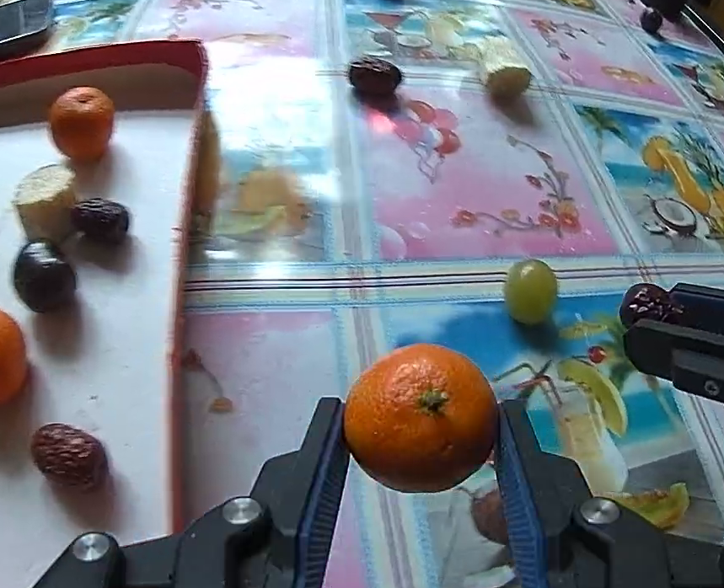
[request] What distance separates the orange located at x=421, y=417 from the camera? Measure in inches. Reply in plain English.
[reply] Looking through the camera, the orange located at x=421, y=417 is about 4.0 in away.
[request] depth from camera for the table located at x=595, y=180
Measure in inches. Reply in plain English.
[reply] From the lens, the table located at x=595, y=180 is about 10.5 in away.
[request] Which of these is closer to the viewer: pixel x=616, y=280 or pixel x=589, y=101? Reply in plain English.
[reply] Weighing pixel x=616, y=280 against pixel x=589, y=101 for camera distance, the nearer is pixel x=616, y=280.
